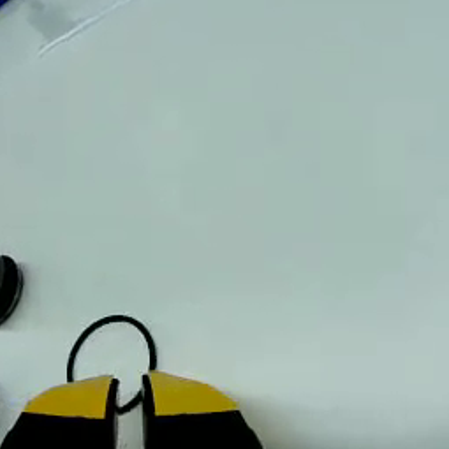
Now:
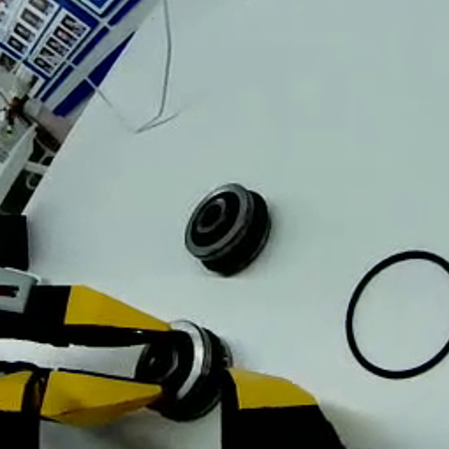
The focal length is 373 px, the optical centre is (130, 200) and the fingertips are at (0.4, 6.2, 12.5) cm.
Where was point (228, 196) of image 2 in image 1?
out of view
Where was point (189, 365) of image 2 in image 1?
out of view
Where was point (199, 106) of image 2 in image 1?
out of view
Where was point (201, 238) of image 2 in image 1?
out of view
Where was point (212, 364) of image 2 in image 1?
out of view
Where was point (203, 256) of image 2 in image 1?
out of view
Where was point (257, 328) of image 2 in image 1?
[10, 371]
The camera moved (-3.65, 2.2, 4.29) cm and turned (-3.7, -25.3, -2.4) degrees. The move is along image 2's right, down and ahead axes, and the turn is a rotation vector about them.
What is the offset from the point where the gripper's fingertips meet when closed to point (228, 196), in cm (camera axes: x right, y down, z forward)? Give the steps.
Match in image 1: out of view, so can't triangulate
Depth by eye ≈ 17.6 cm
Right of the camera = (x - centre x) * depth / focal length = (228 - 130) * 17.6 / 373 = 4.6 cm
Down from the camera = (y - centre y) * depth / focal length = (196 - 200) * 17.6 / 373 = -0.2 cm
From the fingertips = (right, down, depth) - fingertips = (4.6, -0.2, 17.6) - (0.4, 6.2, 12.5) = (4.2, -6.4, 5.1) cm
Between the fingers? no
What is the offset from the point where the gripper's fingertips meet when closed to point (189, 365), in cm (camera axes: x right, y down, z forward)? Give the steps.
Match in image 1: out of view, so can't triangulate
Depth by eye ≈ 13.1 cm
Right of the camera ≈ 2.2 cm
Down from the camera ≈ 6.3 cm
From the fingertips = (right, down, depth) - fingertips = (2.2, 6.3, 13.1) - (0.4, 6.2, 12.5) = (1.8, 0.1, 0.6) cm
Between the fingers? maybe
